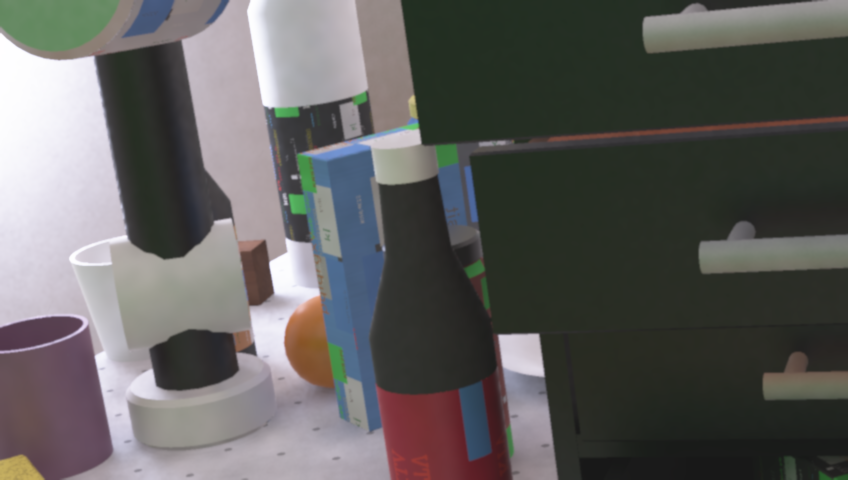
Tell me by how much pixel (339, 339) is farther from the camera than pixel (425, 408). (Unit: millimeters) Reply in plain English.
That's about 289 millimetres.

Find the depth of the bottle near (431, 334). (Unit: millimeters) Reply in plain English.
It's about 813 millimetres away.

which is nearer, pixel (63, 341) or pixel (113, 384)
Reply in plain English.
Pixel (63, 341), I think.

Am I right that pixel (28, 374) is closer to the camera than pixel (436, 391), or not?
no

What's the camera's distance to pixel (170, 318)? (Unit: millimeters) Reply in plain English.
1109 millimetres from the camera.

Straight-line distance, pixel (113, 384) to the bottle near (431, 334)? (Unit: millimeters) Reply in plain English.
It comes to 523 millimetres.

